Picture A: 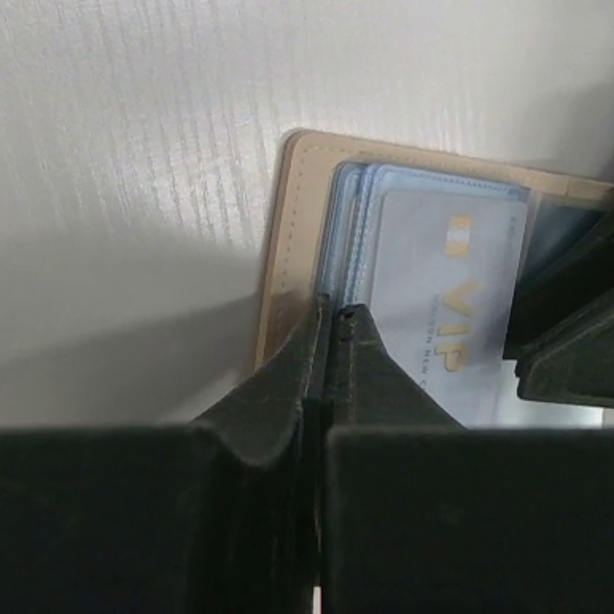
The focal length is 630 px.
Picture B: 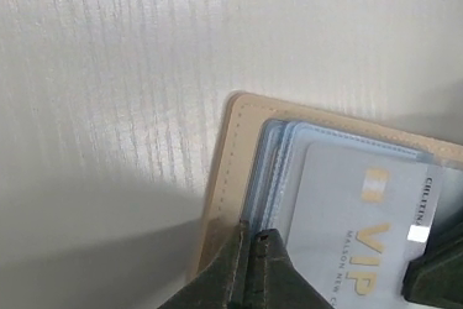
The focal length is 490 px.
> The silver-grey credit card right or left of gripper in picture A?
Right.
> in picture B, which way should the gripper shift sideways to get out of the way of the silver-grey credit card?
Left.
